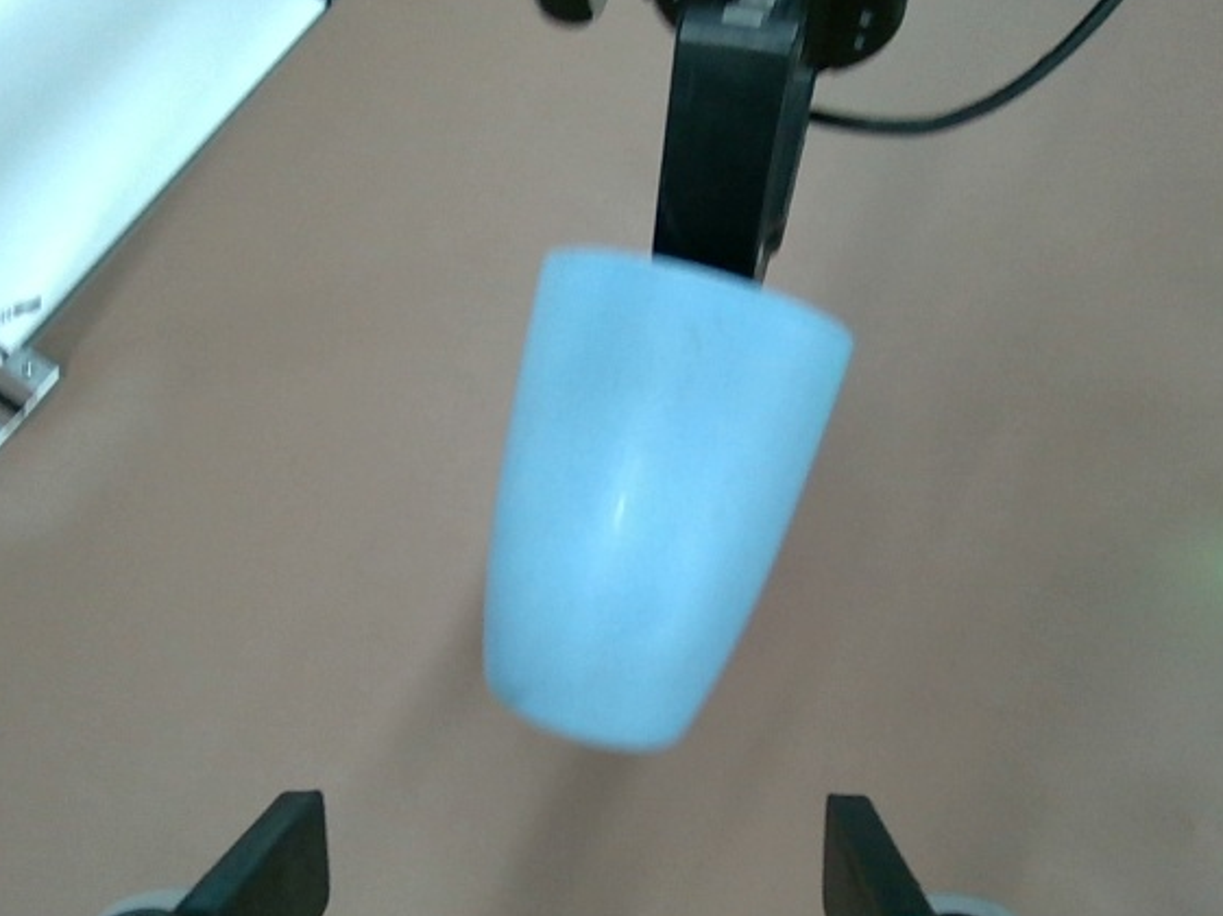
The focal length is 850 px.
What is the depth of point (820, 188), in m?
0.746
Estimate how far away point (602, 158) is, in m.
0.728
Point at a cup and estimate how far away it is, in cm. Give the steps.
Pixel: (676, 391)
Edge pixels: (556, 733), (710, 272)
Span in pixels = sqrt((710 - 556)^2 + (733 - 272)^2) = 486 px
Actual span: about 13.1 cm
Distance from the camera = focal length * actual span / span in pixels = 850 * 13.1 / 486 = 22.9 cm
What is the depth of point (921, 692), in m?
0.648
